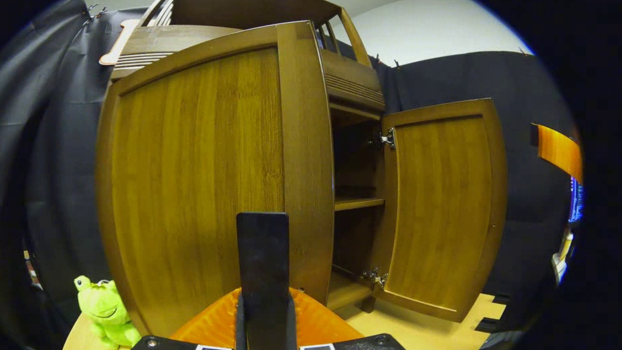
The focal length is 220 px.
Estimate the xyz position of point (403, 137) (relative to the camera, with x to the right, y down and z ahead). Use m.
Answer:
(0.202, -0.093, 0.425)

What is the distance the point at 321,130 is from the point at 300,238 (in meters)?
0.086

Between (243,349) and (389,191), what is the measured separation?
0.448 metres

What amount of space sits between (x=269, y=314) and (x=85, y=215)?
2.194 ft

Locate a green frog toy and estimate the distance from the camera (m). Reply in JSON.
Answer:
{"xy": [104, 310], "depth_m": 0.160}

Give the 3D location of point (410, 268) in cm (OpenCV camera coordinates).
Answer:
(23.4, 22.1, 39.9)

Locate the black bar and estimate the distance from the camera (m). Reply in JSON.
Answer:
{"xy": [263, 250], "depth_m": 0.102}

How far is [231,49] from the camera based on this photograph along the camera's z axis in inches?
5.80

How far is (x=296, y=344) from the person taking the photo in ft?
0.209

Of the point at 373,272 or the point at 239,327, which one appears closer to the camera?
the point at 239,327

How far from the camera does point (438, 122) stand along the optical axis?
1.172ft

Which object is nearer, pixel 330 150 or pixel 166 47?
pixel 330 150

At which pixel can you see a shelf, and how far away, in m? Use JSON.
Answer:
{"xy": [358, 203], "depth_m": 0.415}

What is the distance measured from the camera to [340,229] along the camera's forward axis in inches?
23.91

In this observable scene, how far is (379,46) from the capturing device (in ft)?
4.360

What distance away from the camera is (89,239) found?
0.344 meters

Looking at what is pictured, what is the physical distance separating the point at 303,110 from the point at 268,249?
4.27 inches

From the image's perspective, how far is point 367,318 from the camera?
0.450m

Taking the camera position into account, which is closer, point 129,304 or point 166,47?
point 129,304

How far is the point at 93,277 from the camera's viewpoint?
0.322m
